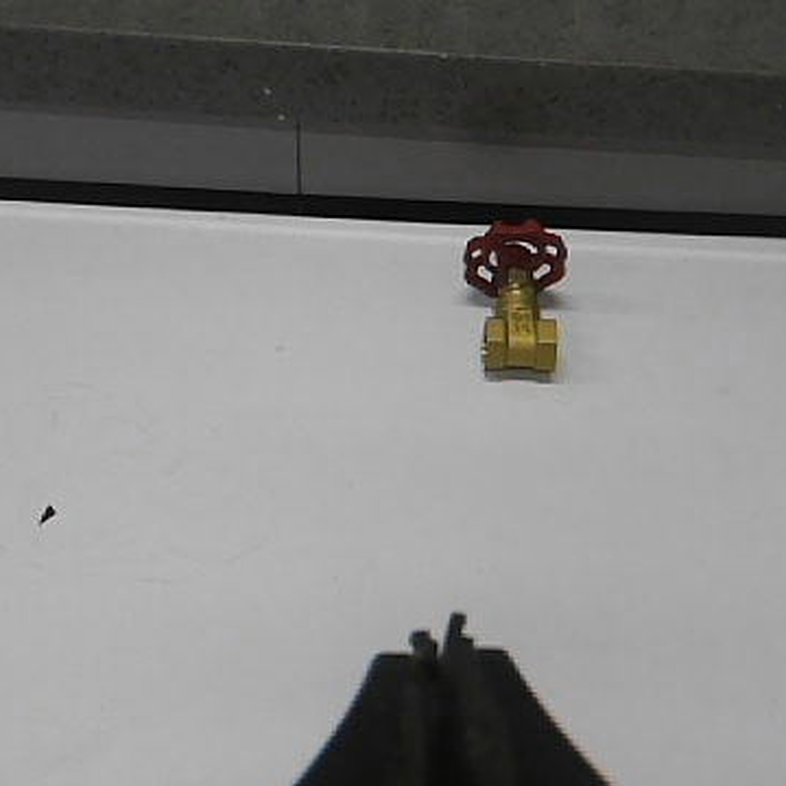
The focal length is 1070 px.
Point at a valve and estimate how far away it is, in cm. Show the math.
Pixel: (511, 260)
Endpoints: (509, 373), (516, 222)
Size in pixels = sqrt((516 - 509)^2 + (373 - 222)^2) = 151 px
Actual size: about 7.6 cm
Distance = focal length * actual size / size in pixels = 1070 * 7.6 / 151 = 53.9 cm
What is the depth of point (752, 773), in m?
0.368
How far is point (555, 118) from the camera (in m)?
0.557
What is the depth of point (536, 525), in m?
0.444
